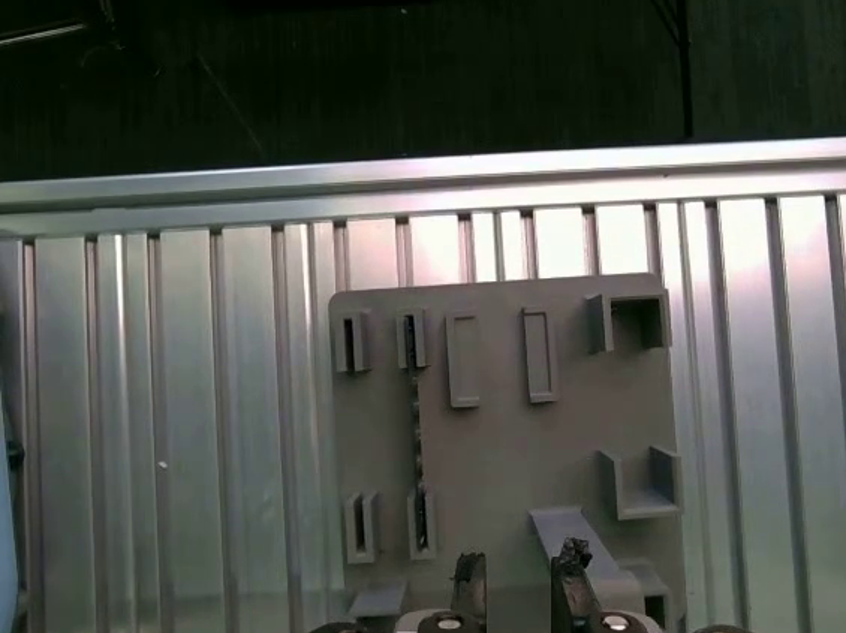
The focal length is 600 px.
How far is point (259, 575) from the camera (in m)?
0.364
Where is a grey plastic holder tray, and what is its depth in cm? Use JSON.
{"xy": [544, 373], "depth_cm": 35.8}
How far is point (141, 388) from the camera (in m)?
0.367
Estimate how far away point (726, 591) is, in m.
0.369
